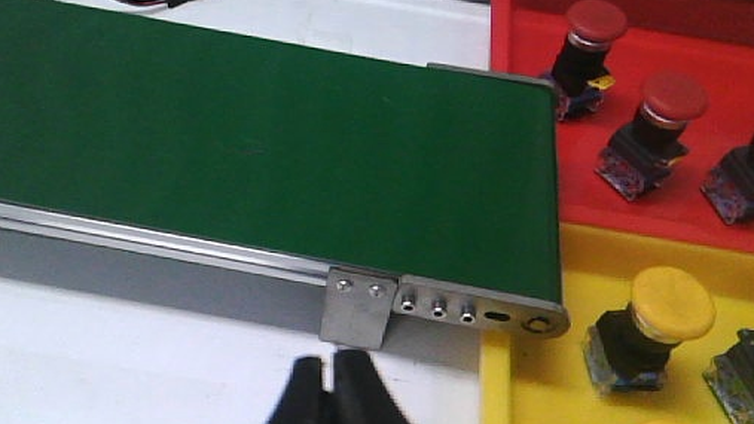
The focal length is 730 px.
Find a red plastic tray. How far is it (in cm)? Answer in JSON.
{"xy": [738, 42], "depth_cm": 57.8}
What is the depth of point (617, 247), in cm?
42.1
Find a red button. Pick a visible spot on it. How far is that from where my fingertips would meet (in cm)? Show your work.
Where the fingertips would meet: at (344, 411), depth ~ 11.7 cm
Red button: at (595, 20), depth ~ 46.0 cm
Ahead = object depth - fingertip depth = 46.0 - 11.7 = 34.3 cm
Right of the fingertips ~ 16.6 cm
Down from the fingertips ~ -15.1 cm
Total distance = sqrt(ahead**2 + right**2 + down**2) = sqrt(34.3**2 + 16.6**2 + (-15.1)**2) = 41.0 cm
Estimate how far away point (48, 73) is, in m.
0.403
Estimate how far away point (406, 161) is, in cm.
38.5
